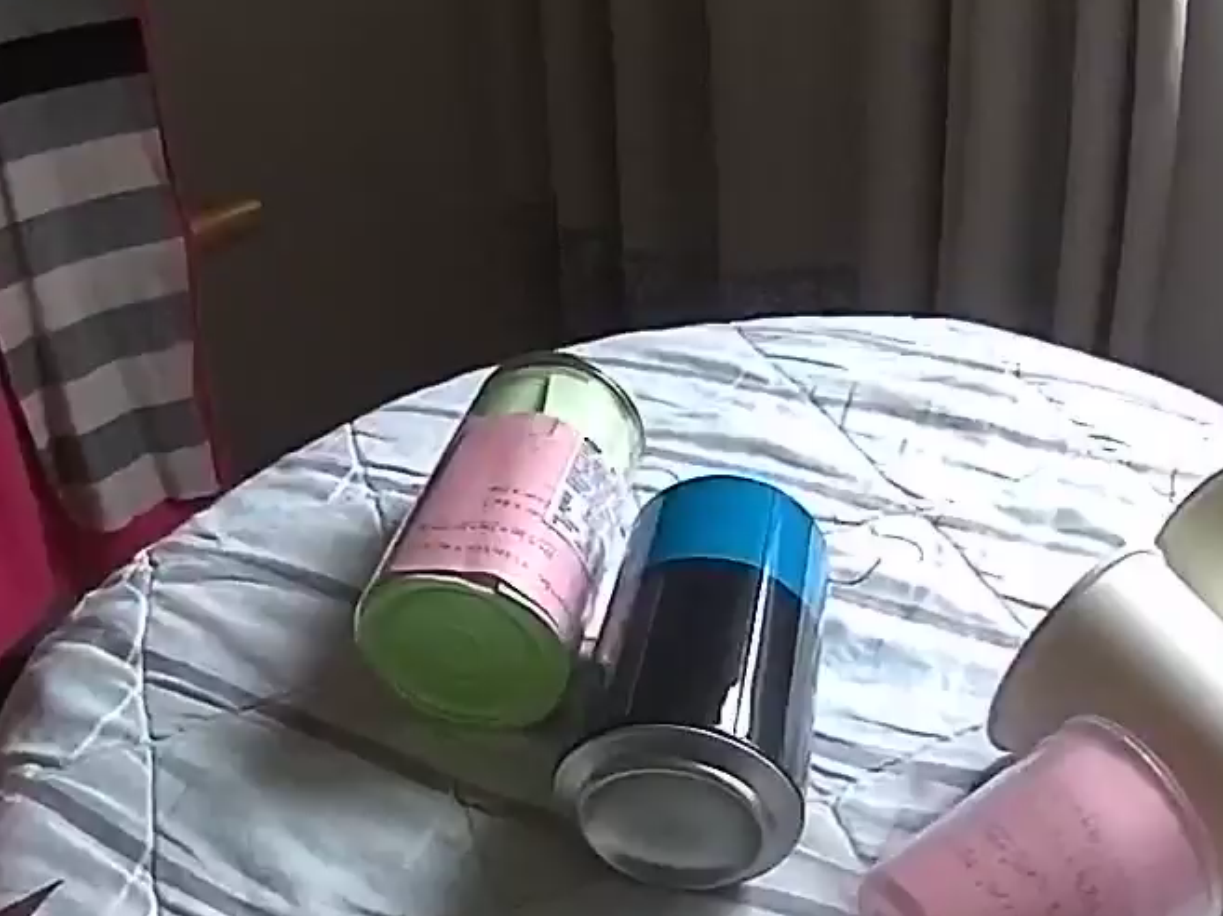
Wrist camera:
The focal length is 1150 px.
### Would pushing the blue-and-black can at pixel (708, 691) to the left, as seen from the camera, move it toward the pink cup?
no

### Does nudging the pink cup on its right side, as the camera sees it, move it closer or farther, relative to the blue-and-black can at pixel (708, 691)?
closer

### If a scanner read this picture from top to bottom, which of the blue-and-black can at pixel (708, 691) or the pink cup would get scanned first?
the blue-and-black can

